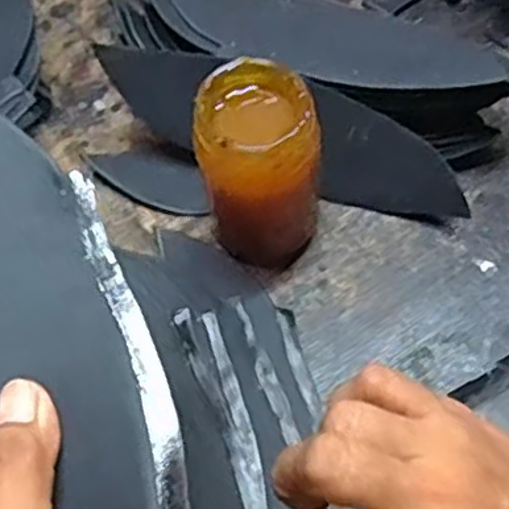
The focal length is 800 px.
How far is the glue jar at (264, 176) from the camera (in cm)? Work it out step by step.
Opposite edges: (256, 58), (256, 267)
True size ≈ 10.8 cm
Size in the image = 267 - 58 = 209 px
Depth = focal length * true size / size in the image = 800 * 10.8 / 209 = 41.3 cm
